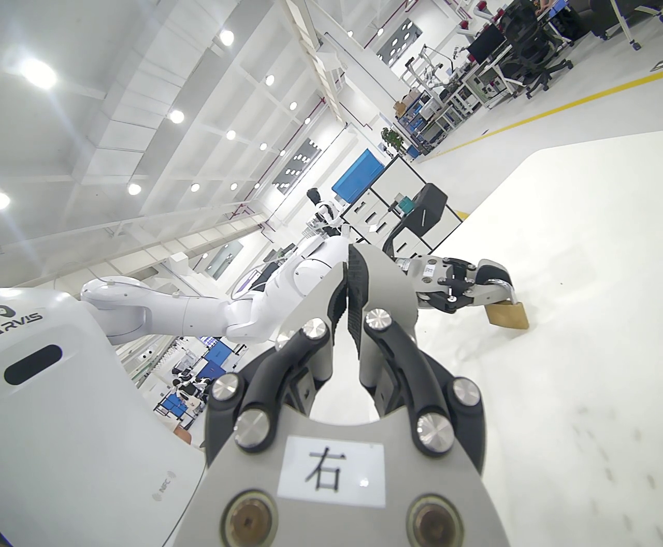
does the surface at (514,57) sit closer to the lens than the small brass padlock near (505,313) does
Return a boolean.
false
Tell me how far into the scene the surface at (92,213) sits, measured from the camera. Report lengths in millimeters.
3178
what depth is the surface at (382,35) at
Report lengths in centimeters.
513.9
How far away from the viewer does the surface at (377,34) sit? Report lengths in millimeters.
5093
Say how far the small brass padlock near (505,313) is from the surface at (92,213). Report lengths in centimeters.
464.2
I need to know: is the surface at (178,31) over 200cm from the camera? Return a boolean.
true
